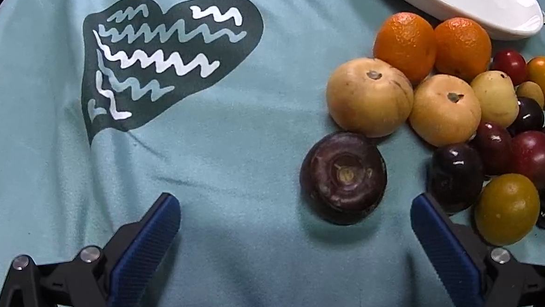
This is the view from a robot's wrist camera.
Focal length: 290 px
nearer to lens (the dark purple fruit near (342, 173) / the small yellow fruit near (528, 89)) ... the dark purple fruit
